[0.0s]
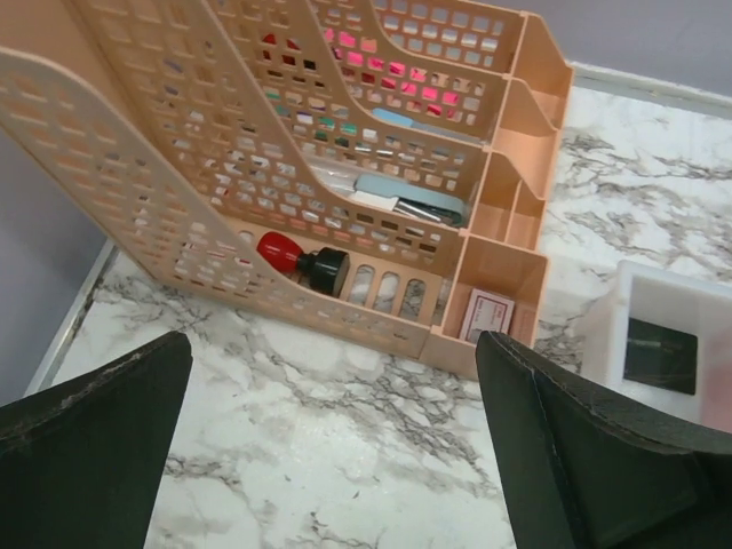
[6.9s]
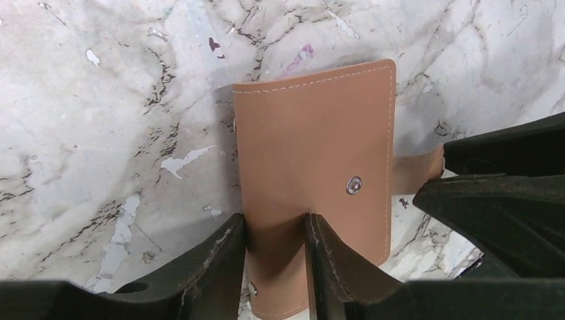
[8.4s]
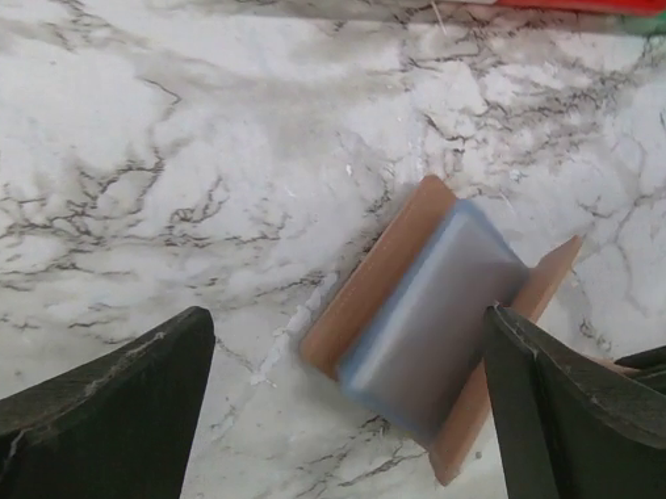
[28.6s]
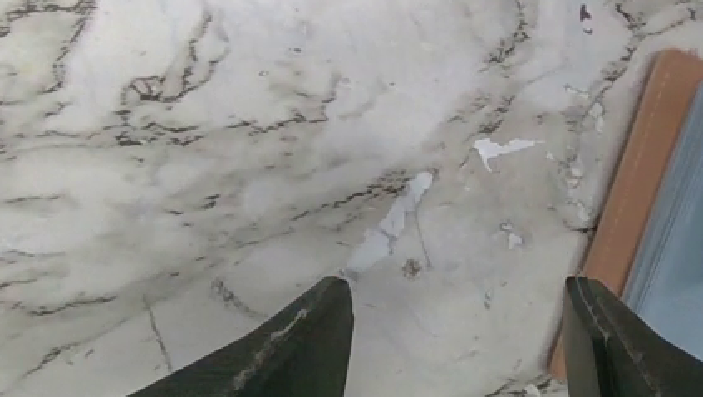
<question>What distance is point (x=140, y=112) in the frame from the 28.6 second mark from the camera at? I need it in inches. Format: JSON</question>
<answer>{"value_in": 6.9}</answer>
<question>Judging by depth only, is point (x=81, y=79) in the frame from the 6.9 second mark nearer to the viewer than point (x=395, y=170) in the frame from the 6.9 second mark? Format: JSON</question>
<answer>{"value": true}</answer>
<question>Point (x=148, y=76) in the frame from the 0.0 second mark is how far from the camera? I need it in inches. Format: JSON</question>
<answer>{"value_in": 12.3}</answer>
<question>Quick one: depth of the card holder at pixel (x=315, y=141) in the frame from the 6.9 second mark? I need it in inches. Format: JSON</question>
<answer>{"value_in": 5.5}</answer>
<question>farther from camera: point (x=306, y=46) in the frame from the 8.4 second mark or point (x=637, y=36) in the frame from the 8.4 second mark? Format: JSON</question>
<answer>{"value": "point (x=637, y=36) in the frame from the 8.4 second mark"}</answer>
